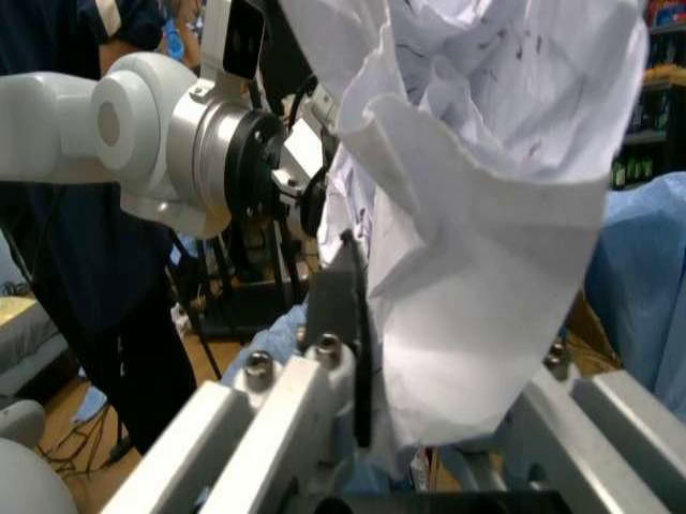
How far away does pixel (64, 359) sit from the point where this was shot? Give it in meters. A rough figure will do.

Roughly 2.11 meters.

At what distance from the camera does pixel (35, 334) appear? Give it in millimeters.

Depth: 2015 millimeters.

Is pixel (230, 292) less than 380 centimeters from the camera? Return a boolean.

true

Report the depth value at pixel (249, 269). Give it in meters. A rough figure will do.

2.55 meters or so.

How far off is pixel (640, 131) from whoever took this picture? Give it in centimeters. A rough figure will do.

Close to 208 centimeters.

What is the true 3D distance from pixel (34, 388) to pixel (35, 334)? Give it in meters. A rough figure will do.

About 0.23 meters apart.

